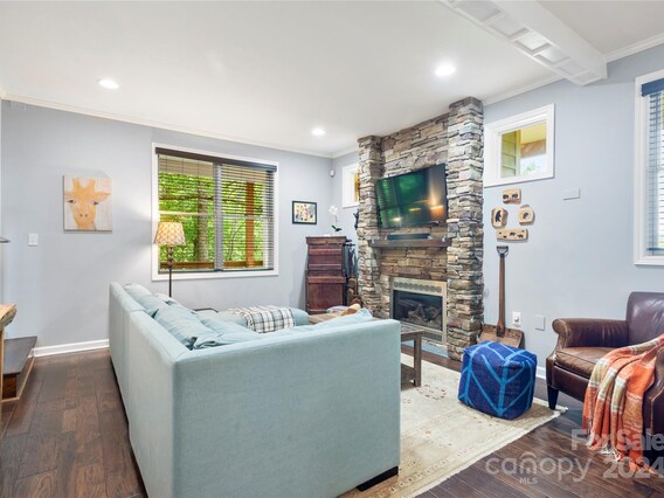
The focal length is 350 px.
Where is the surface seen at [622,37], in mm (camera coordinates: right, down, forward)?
(2141, -1559, 2698)

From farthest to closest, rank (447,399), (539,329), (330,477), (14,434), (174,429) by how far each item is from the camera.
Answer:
(539,329) → (447,399) → (14,434) → (330,477) → (174,429)

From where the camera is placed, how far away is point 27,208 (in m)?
3.55

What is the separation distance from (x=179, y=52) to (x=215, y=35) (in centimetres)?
39

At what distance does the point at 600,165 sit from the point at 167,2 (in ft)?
11.2

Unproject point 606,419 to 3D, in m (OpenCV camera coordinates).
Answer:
(1.57, 0.98, 2.09)

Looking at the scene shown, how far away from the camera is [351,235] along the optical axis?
552cm

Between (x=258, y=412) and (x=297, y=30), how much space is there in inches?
96.7

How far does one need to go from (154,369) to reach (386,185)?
3888 mm

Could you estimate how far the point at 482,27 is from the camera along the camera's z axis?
2264mm

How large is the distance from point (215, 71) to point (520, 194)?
303 centimetres

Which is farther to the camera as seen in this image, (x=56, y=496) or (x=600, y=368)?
(x=600, y=368)

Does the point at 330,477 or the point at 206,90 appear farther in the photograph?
the point at 206,90

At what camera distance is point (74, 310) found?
3.76 metres

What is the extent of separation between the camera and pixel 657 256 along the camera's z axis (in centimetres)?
269

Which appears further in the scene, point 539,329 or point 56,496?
point 539,329

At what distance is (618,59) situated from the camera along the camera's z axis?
289 cm

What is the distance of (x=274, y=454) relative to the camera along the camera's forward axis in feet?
4.40

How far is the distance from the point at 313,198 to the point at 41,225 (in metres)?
3.51

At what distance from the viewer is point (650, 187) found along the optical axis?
275 cm

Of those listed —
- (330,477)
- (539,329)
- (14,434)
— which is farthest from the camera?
(539,329)

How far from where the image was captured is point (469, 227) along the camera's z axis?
370 cm

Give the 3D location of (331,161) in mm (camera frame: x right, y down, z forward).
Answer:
(-19, -1457, 5907)
